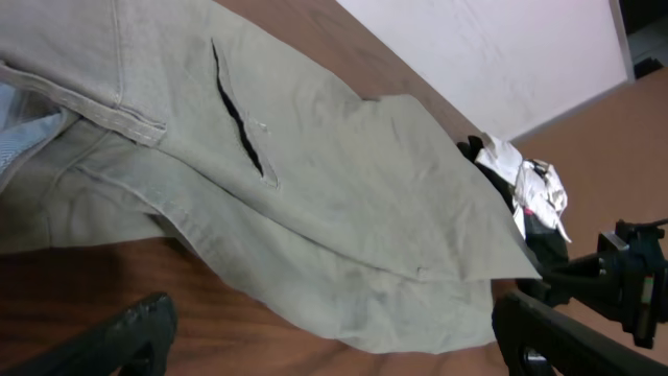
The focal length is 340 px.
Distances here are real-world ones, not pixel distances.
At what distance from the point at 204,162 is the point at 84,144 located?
0.198 feet

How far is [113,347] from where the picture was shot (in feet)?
0.228

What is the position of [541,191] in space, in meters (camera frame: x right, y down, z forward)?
(0.398, 0.005, 0.654)

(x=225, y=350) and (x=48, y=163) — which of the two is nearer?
(x=48, y=163)

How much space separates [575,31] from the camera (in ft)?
2.400

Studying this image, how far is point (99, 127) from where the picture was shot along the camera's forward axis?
0.173m

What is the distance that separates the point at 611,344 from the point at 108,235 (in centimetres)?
19.4

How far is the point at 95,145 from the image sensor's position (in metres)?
0.167

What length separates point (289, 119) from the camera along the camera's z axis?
0.306 m

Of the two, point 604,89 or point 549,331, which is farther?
point 604,89

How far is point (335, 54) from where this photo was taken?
1.567 feet

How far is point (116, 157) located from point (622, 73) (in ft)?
3.754

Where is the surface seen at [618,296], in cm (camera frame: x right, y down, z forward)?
(28.1, 10.6, 33.4)

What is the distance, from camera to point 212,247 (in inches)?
7.47

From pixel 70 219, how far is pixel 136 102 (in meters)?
0.069

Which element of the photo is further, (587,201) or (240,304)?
(587,201)

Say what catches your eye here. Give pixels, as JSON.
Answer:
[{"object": "clothes", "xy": [312, 179]}]

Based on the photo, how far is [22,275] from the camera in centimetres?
14.3
